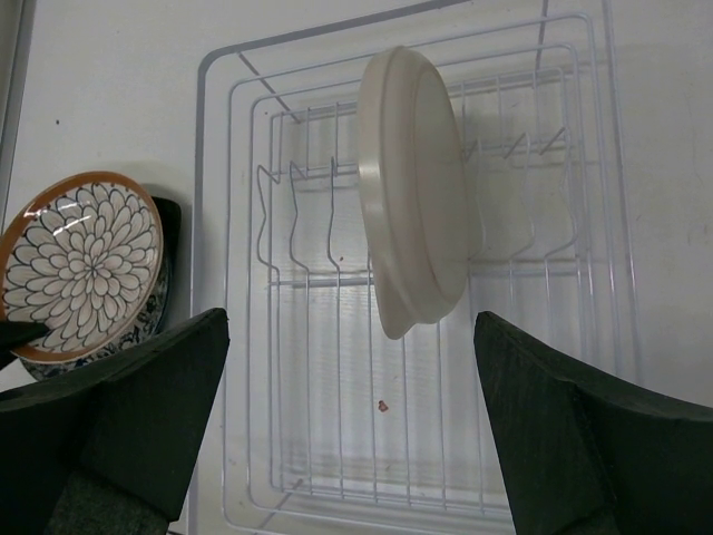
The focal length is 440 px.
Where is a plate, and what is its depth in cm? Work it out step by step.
Location: (80, 253)
Edges: (81, 174), (81, 357)
Size in the image = 357 - 174 = 183 px
Actual size ≈ 19.9 cm
Distance = focal length * actual size / size in the image = 440 * 19.9 / 183 = 47.8 cm
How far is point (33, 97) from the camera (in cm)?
59.2
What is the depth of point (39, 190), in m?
0.569
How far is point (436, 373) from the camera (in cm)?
38.9
